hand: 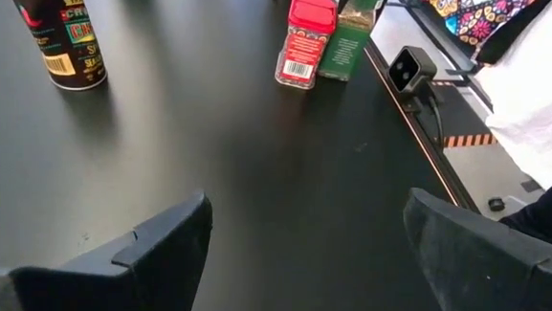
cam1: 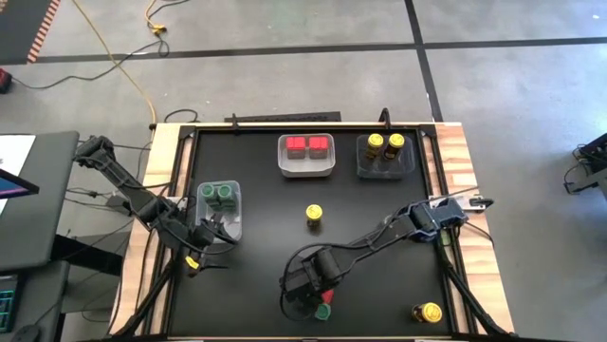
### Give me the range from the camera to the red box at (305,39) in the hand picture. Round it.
0.31m.

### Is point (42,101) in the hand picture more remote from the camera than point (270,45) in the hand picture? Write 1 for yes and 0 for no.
0

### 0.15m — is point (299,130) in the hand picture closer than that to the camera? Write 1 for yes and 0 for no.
0

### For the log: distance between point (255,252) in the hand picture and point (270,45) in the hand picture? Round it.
0.27m.

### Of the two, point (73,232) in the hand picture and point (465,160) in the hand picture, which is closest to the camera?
Point (73,232) in the hand picture.

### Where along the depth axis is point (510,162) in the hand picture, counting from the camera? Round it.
1.61m.

